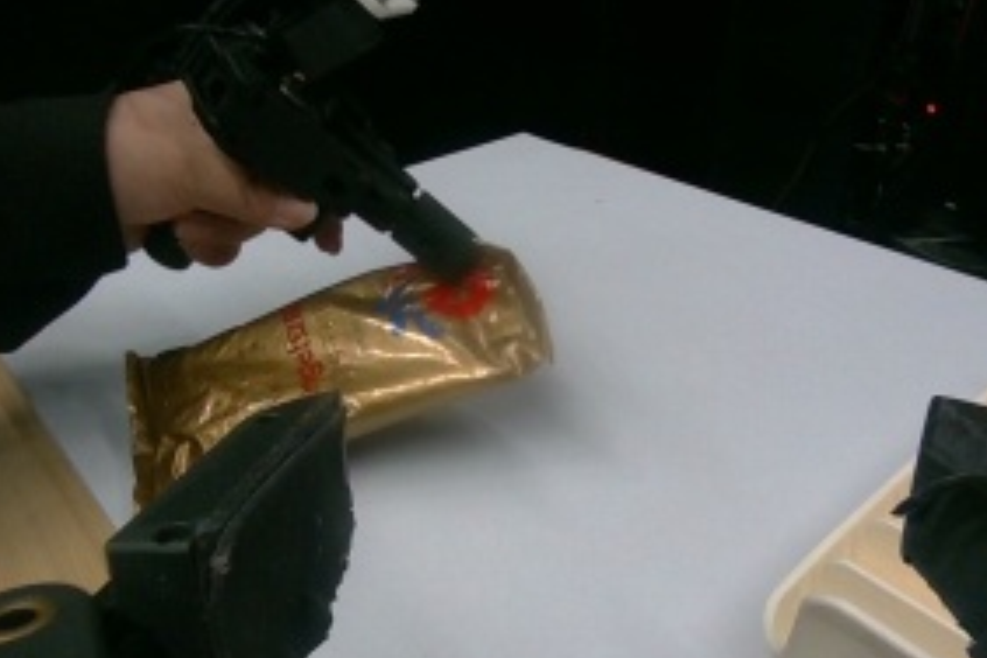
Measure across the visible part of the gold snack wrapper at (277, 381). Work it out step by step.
Real size ≈ 19.3 cm
Edge pixels: (130, 431), (535, 296)
Size in the image = √((535 − 130)² + (431 − 296)²) = 427 px
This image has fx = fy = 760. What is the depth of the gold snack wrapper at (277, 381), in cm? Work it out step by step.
Distance = focal length × real size ÷ size in the image = 760 × 19.3 ÷ 427 = 34.4 cm
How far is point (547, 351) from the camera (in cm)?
34.6
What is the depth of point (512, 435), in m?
0.375
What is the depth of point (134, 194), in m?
0.313
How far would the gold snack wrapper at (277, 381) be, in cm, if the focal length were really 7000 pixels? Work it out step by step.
Distance = focal length × real size ÷ size in the image = 7000 × 19.3 ÷ 427 = 316.4 cm
